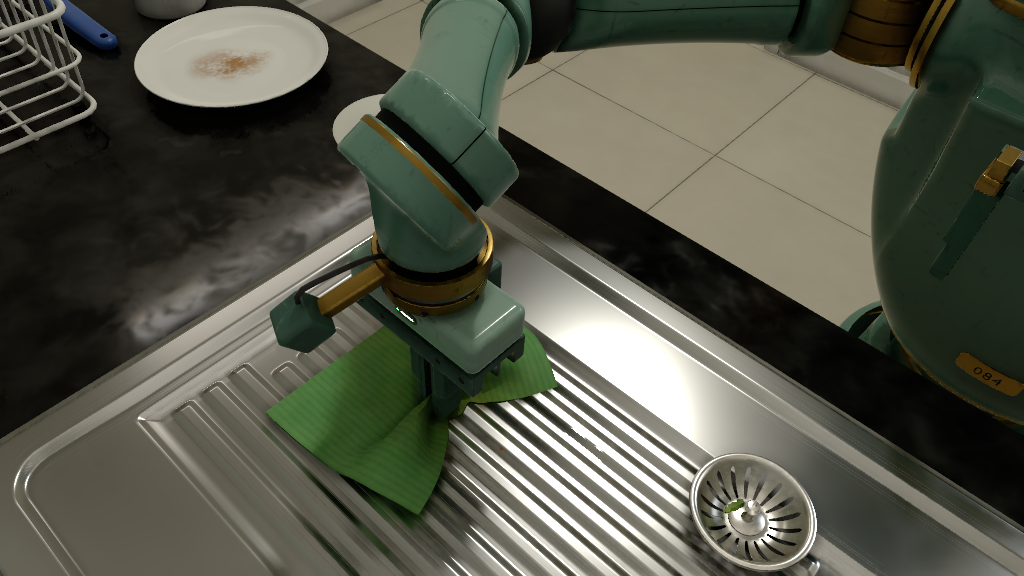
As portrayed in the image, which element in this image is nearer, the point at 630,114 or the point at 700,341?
the point at 700,341

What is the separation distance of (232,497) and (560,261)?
1.040 ft

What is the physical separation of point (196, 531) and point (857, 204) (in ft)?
6.373

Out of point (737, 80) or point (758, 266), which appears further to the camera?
point (737, 80)

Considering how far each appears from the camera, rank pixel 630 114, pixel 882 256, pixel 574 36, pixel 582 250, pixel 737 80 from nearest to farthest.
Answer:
pixel 574 36 < pixel 582 250 < pixel 882 256 < pixel 630 114 < pixel 737 80

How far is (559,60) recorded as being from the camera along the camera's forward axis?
243.1cm

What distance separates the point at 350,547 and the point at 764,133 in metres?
2.025

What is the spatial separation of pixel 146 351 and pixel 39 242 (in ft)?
0.550

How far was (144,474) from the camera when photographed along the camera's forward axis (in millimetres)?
505

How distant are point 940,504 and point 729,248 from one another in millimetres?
1416

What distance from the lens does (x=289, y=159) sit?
726 millimetres

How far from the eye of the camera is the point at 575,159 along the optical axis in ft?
6.868

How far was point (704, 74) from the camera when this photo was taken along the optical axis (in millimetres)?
2414

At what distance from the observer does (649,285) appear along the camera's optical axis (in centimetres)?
63.7

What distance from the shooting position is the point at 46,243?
63.8 cm

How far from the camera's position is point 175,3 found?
87.4cm

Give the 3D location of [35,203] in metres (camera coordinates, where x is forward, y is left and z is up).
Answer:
(0.669, 0.422, 0.075)

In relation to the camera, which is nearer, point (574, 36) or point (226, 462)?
point (226, 462)

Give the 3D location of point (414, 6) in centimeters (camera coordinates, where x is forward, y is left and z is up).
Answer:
(262.1, 33.8, 97.6)

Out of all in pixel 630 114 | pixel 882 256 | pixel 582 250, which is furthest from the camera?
pixel 630 114

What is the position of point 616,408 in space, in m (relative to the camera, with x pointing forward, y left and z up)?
(0.562, -0.078, -0.090)

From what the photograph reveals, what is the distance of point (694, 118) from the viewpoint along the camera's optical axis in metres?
2.251

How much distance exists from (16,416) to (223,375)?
5.39 inches
